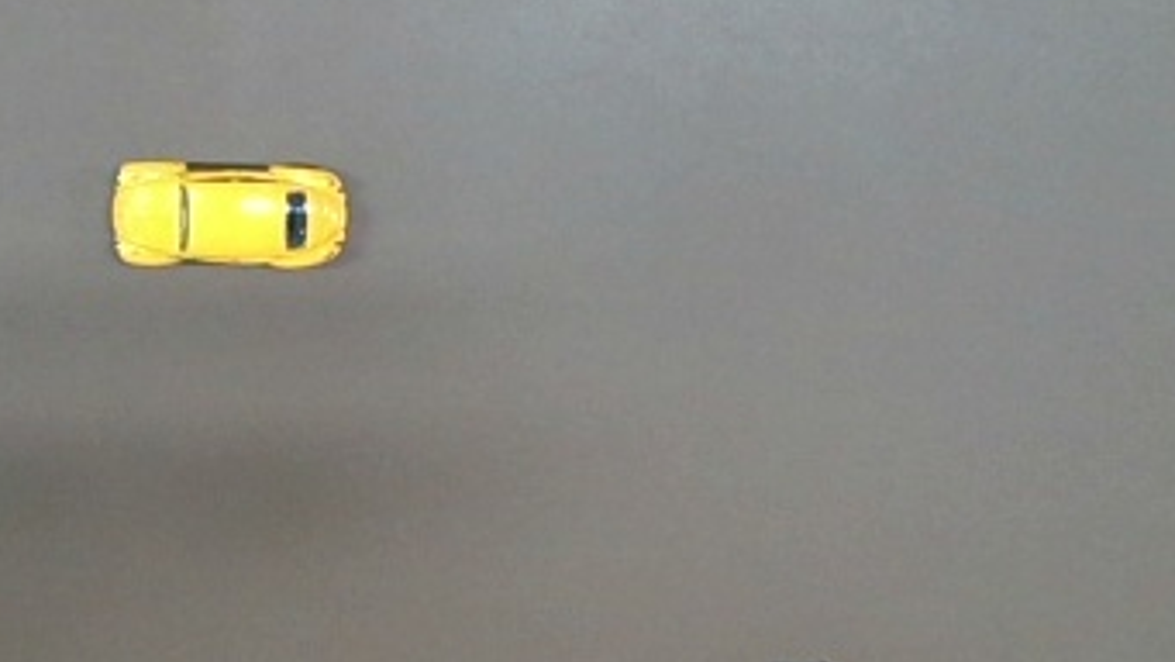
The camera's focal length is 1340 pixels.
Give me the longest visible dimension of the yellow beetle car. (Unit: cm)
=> 10.1 centimeters
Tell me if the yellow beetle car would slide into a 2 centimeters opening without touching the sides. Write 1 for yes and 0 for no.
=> 0
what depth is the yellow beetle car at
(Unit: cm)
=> 58.2 centimeters
